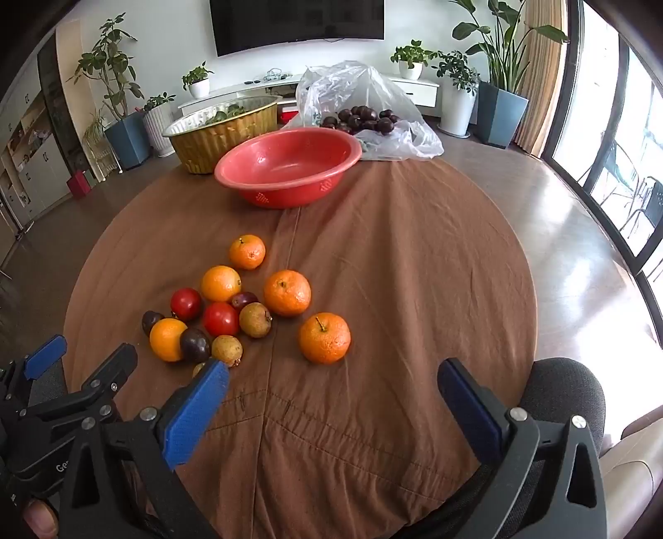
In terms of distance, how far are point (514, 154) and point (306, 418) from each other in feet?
8.14

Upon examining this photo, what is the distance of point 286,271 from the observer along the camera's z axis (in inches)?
8.27

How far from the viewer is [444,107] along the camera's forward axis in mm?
1492

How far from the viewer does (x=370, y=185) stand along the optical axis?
13.41 inches

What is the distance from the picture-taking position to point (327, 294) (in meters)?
0.23

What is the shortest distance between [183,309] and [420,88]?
80.58 inches

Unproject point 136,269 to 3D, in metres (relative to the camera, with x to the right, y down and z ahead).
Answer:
(-0.261, -0.025, 0.264)

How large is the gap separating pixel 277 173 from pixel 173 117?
222.0cm

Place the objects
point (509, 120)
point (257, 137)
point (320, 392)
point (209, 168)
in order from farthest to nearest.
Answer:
point (509, 120) → point (209, 168) → point (257, 137) → point (320, 392)

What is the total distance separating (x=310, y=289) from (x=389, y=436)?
13.5cm

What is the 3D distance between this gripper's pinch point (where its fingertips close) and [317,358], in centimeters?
5.3

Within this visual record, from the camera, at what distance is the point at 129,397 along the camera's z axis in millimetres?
168

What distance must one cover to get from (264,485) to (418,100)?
2.15m

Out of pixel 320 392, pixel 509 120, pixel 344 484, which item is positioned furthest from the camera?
pixel 509 120

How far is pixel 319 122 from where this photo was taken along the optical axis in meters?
0.36

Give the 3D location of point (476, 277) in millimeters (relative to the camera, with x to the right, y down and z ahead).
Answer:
(153, -11, 239)

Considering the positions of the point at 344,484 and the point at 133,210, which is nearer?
the point at 344,484

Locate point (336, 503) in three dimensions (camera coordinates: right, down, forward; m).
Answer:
(0.003, 0.148, 0.128)

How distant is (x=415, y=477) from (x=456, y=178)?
419 millimetres

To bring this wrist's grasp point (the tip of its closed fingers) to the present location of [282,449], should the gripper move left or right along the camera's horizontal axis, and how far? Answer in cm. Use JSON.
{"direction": "left", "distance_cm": 3.7}

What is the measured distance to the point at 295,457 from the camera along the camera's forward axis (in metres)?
0.15

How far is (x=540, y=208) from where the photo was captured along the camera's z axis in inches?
43.88

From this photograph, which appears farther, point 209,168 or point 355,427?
point 209,168

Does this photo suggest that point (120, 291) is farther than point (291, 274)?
Yes

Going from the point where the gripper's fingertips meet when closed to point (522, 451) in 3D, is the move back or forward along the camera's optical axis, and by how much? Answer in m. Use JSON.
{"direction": "back", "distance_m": 0.084}

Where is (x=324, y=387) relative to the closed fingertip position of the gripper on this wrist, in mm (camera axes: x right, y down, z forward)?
(-7, 38, 54)

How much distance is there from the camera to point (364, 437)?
6.23 inches
